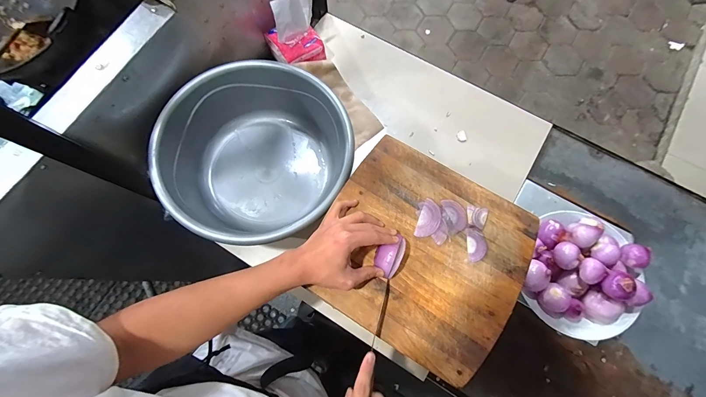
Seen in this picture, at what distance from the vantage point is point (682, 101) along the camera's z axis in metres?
1.65

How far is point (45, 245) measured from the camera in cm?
51.7

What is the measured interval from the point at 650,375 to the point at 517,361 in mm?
243

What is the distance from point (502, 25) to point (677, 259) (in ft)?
5.60

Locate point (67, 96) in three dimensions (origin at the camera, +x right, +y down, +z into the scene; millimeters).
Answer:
(-419, -150, 458)

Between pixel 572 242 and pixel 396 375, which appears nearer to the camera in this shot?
pixel 572 242

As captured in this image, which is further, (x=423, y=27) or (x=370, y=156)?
(x=423, y=27)

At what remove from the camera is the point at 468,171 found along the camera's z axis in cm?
66.6

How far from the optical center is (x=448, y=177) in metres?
0.51

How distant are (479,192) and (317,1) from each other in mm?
585

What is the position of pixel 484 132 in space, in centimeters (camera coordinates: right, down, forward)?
(28.6, -14.3, 68.0)

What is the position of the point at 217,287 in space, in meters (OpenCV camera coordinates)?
(-0.166, 0.109, 0.383)

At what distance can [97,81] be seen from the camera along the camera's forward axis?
467mm

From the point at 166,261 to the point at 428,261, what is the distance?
688 millimetres

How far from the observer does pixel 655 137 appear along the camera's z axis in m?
1.64

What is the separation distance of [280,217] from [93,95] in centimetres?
34.9

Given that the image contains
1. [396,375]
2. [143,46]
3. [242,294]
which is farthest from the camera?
[396,375]

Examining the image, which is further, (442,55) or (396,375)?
(442,55)

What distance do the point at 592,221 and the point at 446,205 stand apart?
0.969 feet

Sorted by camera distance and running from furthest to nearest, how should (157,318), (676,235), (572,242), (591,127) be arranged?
(591,127) → (676,235) → (572,242) → (157,318)

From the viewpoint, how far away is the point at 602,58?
5.765ft

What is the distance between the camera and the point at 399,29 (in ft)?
6.26

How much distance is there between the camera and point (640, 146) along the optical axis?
1639 mm
